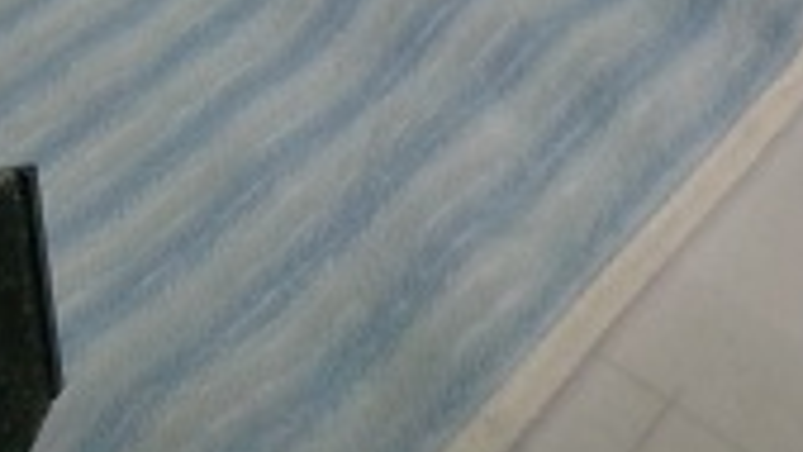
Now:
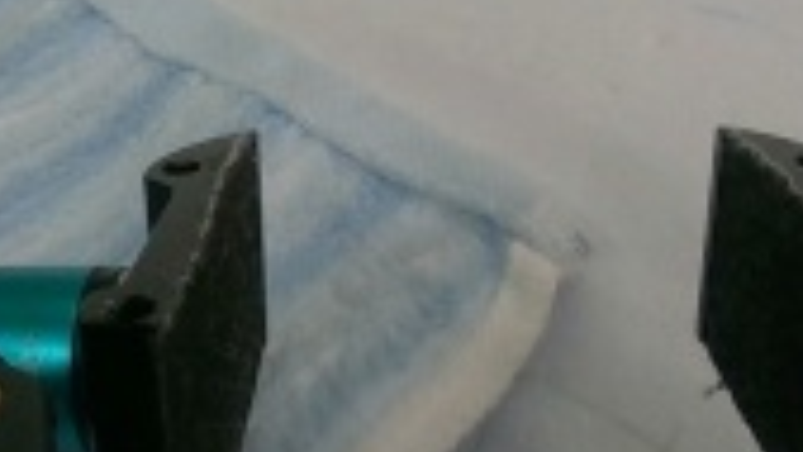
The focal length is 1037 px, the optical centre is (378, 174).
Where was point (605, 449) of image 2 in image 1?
[626, 396]
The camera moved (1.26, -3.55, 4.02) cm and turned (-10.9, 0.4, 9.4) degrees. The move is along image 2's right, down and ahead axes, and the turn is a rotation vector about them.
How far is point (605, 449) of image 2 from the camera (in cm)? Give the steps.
In image 1: (626, 396)
Lens distortion: small
Without the rotation = (626, 396) rotated by (10.9, -0.4, -9.4) degrees = (630, 154)
Parallax in y = 154 - 449 = -295 px
Pixels from centre = 154 - 174 = -20 px
Depth = (focal length * move down - pixels from centre * move ahead) / parallax = (1037 * (-3.55) - (-20) * 4.02) / (-295) = (-3681.35 - (-80.4)) / (-295) = -3600.95 / (-295) = 12.2 cm
